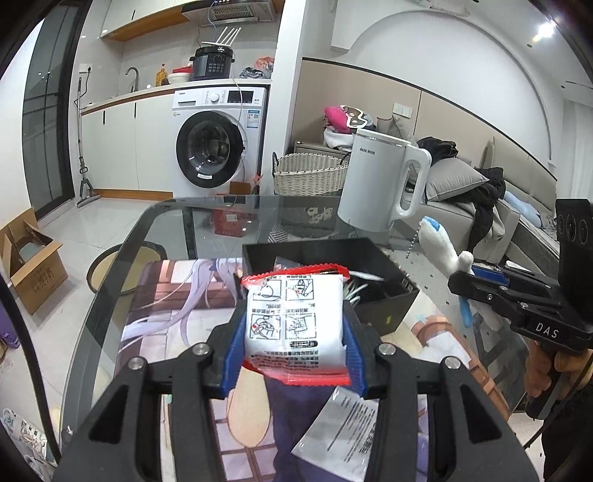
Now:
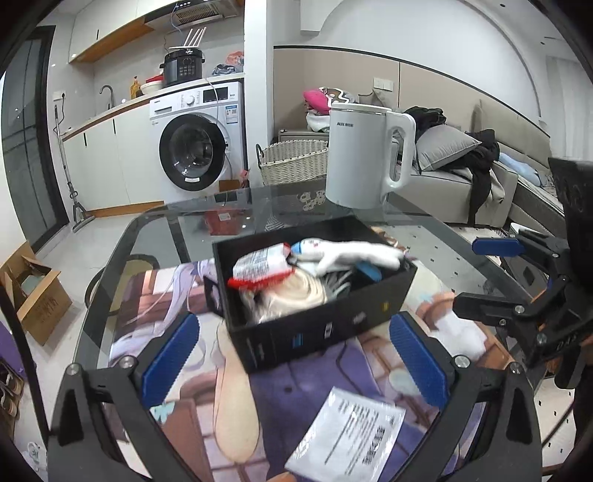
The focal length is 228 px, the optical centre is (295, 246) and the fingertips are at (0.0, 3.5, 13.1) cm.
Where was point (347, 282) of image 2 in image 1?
[357, 296]
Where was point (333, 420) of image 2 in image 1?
[336, 414]
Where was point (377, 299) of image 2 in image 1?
[382, 313]
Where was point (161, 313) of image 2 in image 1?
[178, 302]
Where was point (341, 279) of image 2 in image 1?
[352, 292]
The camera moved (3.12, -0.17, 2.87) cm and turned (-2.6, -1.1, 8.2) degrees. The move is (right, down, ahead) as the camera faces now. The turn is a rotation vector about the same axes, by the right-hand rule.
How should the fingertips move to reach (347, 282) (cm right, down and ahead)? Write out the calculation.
In image 1: (357, 296)
Lens distortion: too large to triangulate
Depth ≈ 23.0 cm
Right of the camera ≈ 5.4 cm
Down from the camera ≈ 3.7 cm
From the fingertips = (right, down, depth) - fingertips = (5.4, 3.7, 23.0) - (0.0, 3.5, 13.1) = (5.4, 0.2, 9.9) cm
Would closing now pinch that exact spot? no
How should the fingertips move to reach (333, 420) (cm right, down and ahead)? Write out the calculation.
In image 1: (336, 414)
Lens distortion: too large to triangulate
Depth ≈ 14.4 cm
Right of the camera ≈ 3.1 cm
Down from the camera ≈ 14.1 cm
From the fingertips = (right, down, depth) - fingertips = (3.1, 14.1, 14.4) - (0.0, 3.5, 13.1) = (3.1, 10.6, 1.3) cm
Would closing now pinch that exact spot? no
